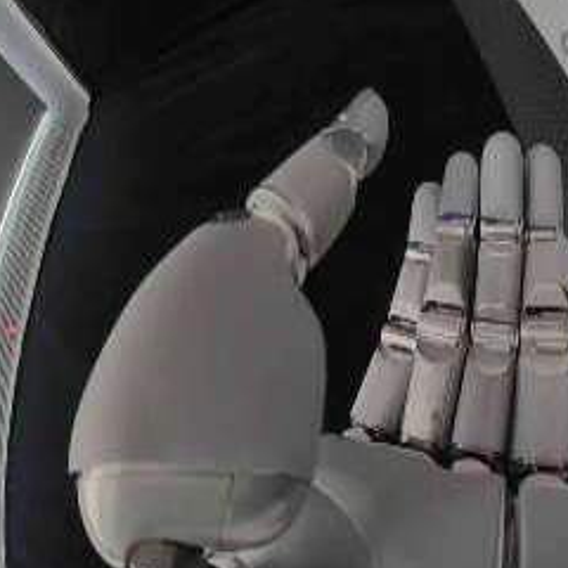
**Question:** how much further is the spot at pixel (143, 91) than the spot at pixel (214, 166) from the cam
Roughly is fine. Tell me briefly.
**Answer:** Roughly 33 centimeters.

**Question:** how far apart the spot at pixel (244, 81) and the spot at pixel (526, 34)
Roughly is fine. Answer in a sentence.
**Answer:** The distance is about 110 centimeters.

**Question:** what is distance between the spot at pixel (143, 91) and the spot at pixel (256, 62)
Roughly is fine. Tell me briefly.
**Answer:** Somewhere around 63 centimeters.

**Question:** Compute the depth of the spot at pixel (455, 100) in camera coordinates. Roughly is fine. Tell me briefly.
**Answer:** Roughly 82 centimeters from the viewpoint.

**Question:** which of the spot at pixel (526, 34) and the spot at pixel (244, 81) does the camera see from farther away
Tell me briefly.
**Answer:** Looks like the spot at pixel (244, 81).

**Question:** Find the distance between the spot at pixel (105, 20) and the camera. Roughly is fine. Answer in a sentence.
**Answer:** The depth is 122 centimeters.

**Question:** Depth estimate for the spot at pixel (256, 62), please. Roughly is fine. Tell me briefly.
**Answer:** Depth: 116 centimeters.

